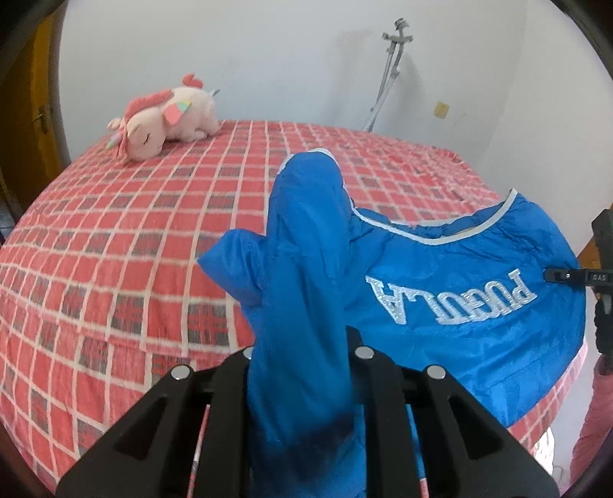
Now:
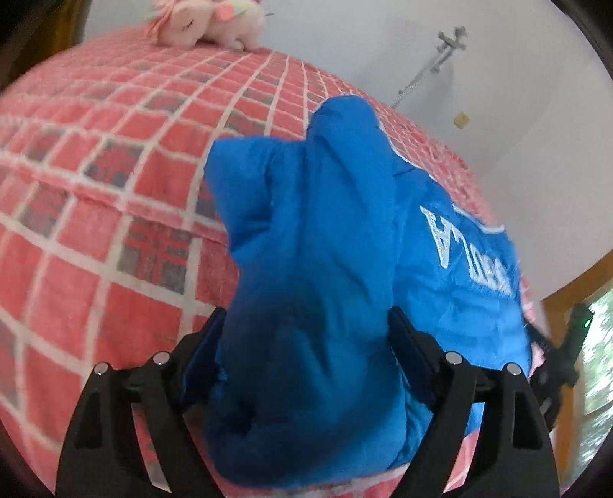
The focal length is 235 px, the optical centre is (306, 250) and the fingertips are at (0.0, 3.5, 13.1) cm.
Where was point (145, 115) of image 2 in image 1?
[136, 263]
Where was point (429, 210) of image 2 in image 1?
[376, 279]
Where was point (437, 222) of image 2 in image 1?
[385, 289]
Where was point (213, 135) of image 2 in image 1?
[189, 268]
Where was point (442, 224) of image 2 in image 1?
[390, 290]
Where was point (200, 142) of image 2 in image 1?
[180, 280]
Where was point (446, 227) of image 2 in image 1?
[395, 292]
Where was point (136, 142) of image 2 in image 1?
[137, 293]
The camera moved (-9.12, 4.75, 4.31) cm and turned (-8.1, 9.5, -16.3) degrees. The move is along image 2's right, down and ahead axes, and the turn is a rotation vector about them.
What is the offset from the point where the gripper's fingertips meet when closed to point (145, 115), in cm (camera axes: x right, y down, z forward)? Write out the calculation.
In image 1: (136, 263)
Lens distortion: large, but it mostly cancels out here
Corrected for the turn = (136, 263) rotated by (8.1, -9.5, 16.3) degrees = (73, 167)
Parallax in x = 73 - 145 = -72 px
Pixels from centre = 73 - 306 = -233 px
Depth = (focal length · move right - pixels from centre · move ahead) / parallax = (235 · (-9.12) - (-233) · 4.31) / (-72) = (-2143.2 - (-1004.23)) / (-72) = -1138.97 / (-72) = 15.8 cm
Right of the camera ≈ -15.5 cm
Down from the camera ≈ -13.1 cm
From the fingertips = (right, down, depth) - fingertips = (-15.5, -13.1, 15.8) - (0.0, 3.5, 13.1) = (-15.5, -16.6, 2.7) cm
Between the fingers? no
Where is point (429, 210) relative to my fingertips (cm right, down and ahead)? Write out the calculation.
In image 1: (376, 279)
Lens distortion: too large to triangulate
Depth by eye ≈ 17.8 cm
Right of the camera ≈ 10.5 cm
Down from the camera ≈ -3.4 cm
From the fingertips = (right, down, depth) - fingertips = (10.5, -3.4, 17.8) - (0.0, 3.5, 13.1) = (10.5, -6.9, 4.7) cm
Between the fingers? no
